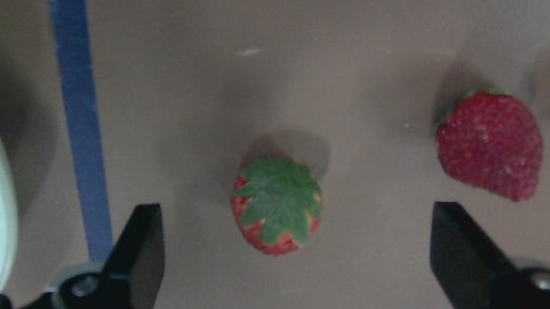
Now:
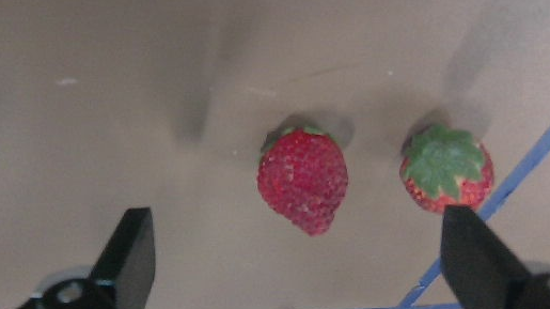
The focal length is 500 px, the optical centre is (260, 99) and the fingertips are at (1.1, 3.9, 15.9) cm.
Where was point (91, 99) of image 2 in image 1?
[271, 72]
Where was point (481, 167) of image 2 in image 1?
out of view
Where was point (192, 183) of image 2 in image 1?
[360, 163]
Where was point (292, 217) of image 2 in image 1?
[489, 183]
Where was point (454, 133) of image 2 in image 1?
out of view
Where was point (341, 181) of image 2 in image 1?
[538, 141]
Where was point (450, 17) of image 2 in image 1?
out of view
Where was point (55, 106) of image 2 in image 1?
[235, 81]
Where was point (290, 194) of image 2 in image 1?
[486, 157]
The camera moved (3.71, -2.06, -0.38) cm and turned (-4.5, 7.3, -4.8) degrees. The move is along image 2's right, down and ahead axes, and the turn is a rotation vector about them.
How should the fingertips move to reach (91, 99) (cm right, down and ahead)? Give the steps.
Match in image 1: (271, 72)
Lens distortion: small
Corrected for the turn = (271, 72) rotated by (4.5, -7.3, 4.8) degrees = (211, 30)
Shift in x = 211 − 91 = 120 px
Pixels from centre = 211 − 260 = -49 px
Depth = (focal length × move right − pixels from centre × move ahead) ÷ shift = (500 × 3.71 − (-49) × (-0.38)) ÷ 120 = (1855 − 18.62) ÷ 120 = 1836.38 ÷ 120 = 15.3 cm
Right of the camera = (x − centre x) × depth ÷ focal length = (91 − 260) × 15.3 ÷ 500 = -5.2 cm
Down from the camera = (y − centre y) × depth ÷ focal length = (99 − 99) × 15.3 ÷ 500 = 0.0 cm
From the fingertips = (right, down, depth) − fingertips = (-5.2, 0.0, 15.3) − (1.1, 3.9, 15.9) = (-6.3, -3.9, -0.6) cm
Between the fingers? no
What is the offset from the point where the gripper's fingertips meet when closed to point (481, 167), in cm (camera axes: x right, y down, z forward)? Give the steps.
Match in image 1: out of view, so can't triangulate
Depth by eye ≈ 17.1 cm
Right of the camera = (x − centre x) × depth ÷ focal length = (481 − 260) × 17.1 ÷ 500 = 7.6 cm
Down from the camera = (y − centre y) × depth ÷ focal length = (167 − 99) × 17.1 ÷ 500 = 2.3 cm
From the fingertips = (right, down, depth) − fingertips = (7.6, 2.3, 17.1) − (1.1, 3.9, 15.9) = (6.5, -1.6, 1.2) cm
Between the fingers? no
